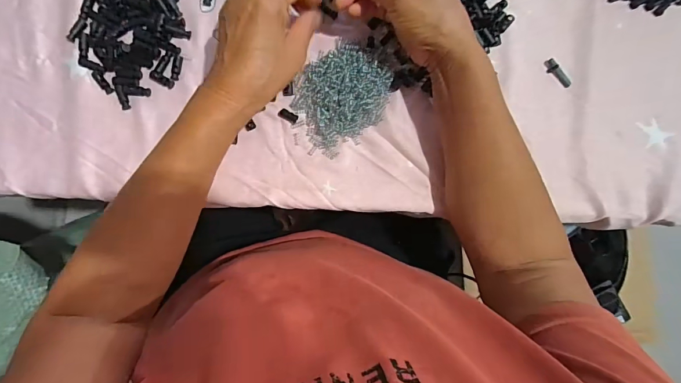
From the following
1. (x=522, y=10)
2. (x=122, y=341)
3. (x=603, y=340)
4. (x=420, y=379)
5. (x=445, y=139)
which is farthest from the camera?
(x=522, y=10)

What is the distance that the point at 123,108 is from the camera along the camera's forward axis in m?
0.369

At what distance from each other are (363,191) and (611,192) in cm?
26.3

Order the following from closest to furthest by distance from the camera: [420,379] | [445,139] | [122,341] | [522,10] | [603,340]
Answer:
[420,379] → [603,340] → [122,341] → [445,139] → [522,10]

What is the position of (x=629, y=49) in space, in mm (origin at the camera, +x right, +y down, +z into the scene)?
(305, -150, 375)

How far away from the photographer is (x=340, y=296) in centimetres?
30.0

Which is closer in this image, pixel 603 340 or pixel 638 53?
pixel 603 340

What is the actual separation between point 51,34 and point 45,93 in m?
0.061

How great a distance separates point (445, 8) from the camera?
11.74 inches

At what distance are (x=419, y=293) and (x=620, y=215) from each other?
0.839 feet

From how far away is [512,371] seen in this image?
221 millimetres

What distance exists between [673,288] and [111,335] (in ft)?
3.480

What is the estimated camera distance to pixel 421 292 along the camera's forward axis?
30.3cm

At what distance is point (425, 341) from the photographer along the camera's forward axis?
0.242 metres

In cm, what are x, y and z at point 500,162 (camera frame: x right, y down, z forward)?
(14.2, -2.6, 31.6)

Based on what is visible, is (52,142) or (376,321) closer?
(376,321)

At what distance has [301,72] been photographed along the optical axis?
0.371 meters

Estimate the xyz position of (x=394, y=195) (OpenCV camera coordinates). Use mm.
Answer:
(57, 4, 378)

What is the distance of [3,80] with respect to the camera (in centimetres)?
37.2

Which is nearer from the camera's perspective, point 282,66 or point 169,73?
point 282,66

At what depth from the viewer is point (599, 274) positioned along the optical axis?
578mm

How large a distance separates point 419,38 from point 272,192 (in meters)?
0.205

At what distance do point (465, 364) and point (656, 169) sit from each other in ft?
1.084
